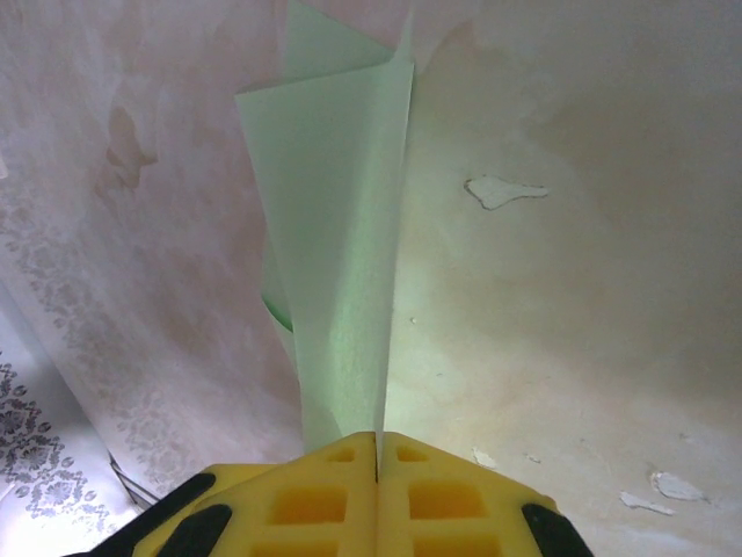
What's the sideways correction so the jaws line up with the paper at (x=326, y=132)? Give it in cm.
Just about 1.1 cm to the left.

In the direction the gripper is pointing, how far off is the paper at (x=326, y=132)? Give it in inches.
The paper at (x=326, y=132) is 1.9 in ahead.

